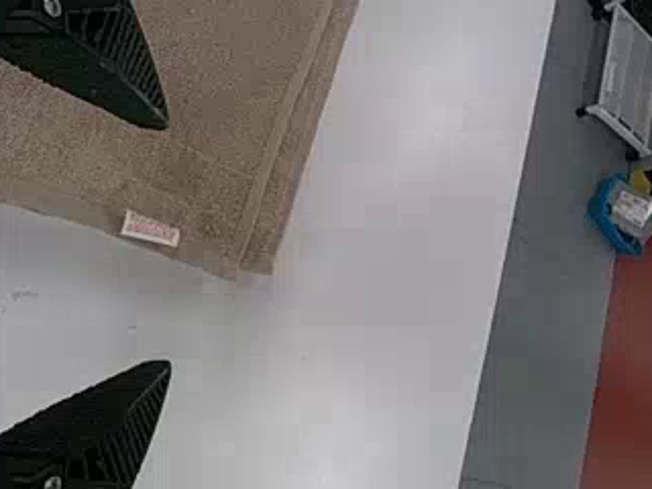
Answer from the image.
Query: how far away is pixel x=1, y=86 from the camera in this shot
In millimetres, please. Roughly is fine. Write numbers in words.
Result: Two hundred twenty millimetres.
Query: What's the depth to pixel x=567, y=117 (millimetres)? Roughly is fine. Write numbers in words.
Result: One thousand seven hundred fifty-one millimetres.
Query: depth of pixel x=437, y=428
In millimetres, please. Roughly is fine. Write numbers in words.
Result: Three hundred forty millimetres.
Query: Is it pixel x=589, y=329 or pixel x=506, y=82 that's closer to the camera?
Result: Pixel x=506, y=82.
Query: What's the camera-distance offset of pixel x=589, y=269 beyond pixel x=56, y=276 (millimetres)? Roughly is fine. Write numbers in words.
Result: One thousand five hundred six millimetres.
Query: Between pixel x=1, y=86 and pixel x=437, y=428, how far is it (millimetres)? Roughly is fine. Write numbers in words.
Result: Three hundred fifty millimetres.
